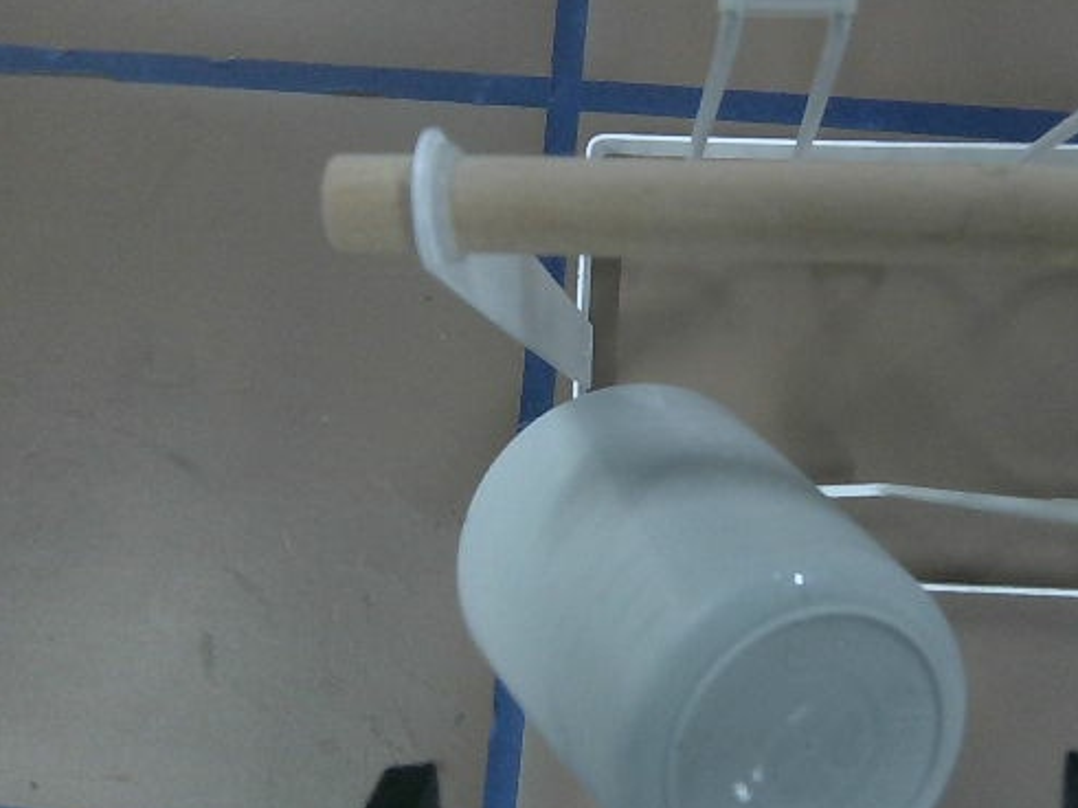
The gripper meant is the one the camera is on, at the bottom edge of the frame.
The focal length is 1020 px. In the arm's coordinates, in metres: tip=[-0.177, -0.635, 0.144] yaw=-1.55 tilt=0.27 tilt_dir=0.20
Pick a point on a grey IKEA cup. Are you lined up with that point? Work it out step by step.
Grey IKEA cup: pixel (710, 657)
Going straight down, the gripper lands at: (744, 776)
Gap right in the picture ≈ -0.005 m
Gap up in the picture ≈ 0.019 m
Picture right, in the arm's axes = (cos(yaw), sin(yaw)) = (cos(-1.55), sin(-1.55)) = (0.021, -1.000)
Picture up, in the arm's axes = (-sin(yaw), cos(yaw)) = (1.000, 0.021)
Move = gap right × picture right + gap up × picture up = -0.005 × (0.021, -1.000) + 0.019 × (1.000, 0.021) = (0.019, 0.005) m
New position = tip + move = (-0.177, -0.635) + (0.019, 0.005) = (-0.158, -0.630) m
Distance to move = √(0.019² + 0.005²) = 0.01965 m
Lined up (within 0.02 m)? 0.01965 < 0.02, so yes
